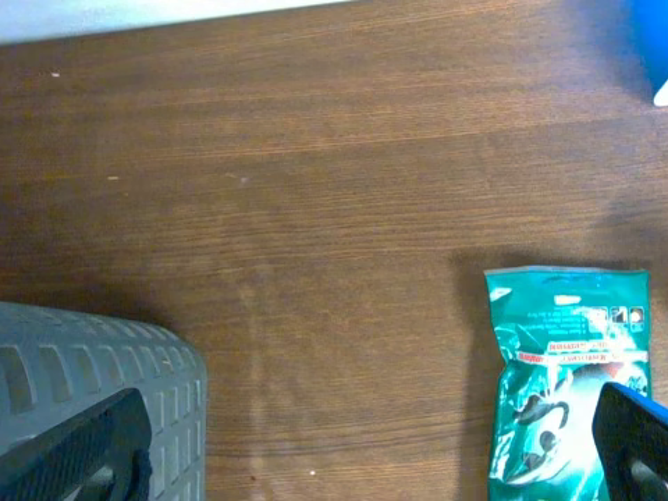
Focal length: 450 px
> How far from pixel (x=551, y=455) is the grey basket at (x=54, y=405)? Give it in inches. Roughly is fine. Digits only.
13
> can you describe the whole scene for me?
a brown wood-grain surface fills most of the view, with a grey slotted plastic basket at the lower left and a shiny teal packet with white and dark markings at the lower right. part of a blue object pokes in at the top right corner, and there's a pale strip along the top left edge. dark gripper fingers show at the bottom corners, one with a bit of bright blue on it.
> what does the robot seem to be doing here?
it looks like it's tidying up a table, maybe about to pick something up and put it in a container.
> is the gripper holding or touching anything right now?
nothing that i can see
